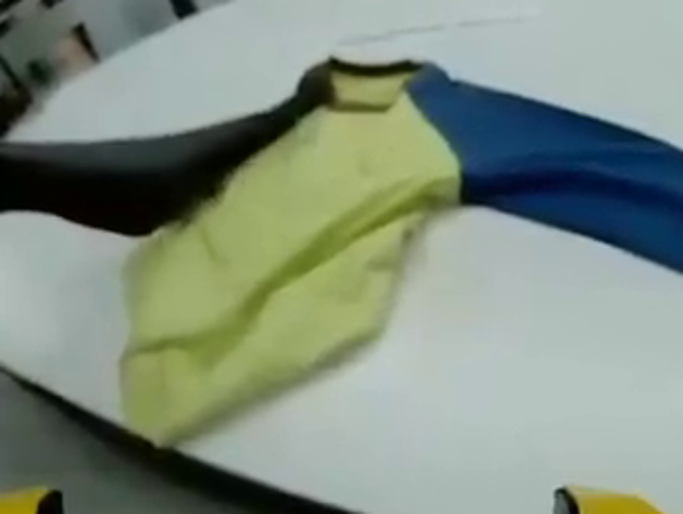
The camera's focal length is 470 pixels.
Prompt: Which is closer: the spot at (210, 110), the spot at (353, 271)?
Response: The spot at (353, 271)

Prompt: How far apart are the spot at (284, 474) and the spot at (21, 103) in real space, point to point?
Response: Approx. 6.323 meters

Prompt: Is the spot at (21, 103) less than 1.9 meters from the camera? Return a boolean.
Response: False

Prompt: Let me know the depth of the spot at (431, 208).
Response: Approx. 0.338 meters

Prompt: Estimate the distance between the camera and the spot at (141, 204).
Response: Approx. 0.408 meters

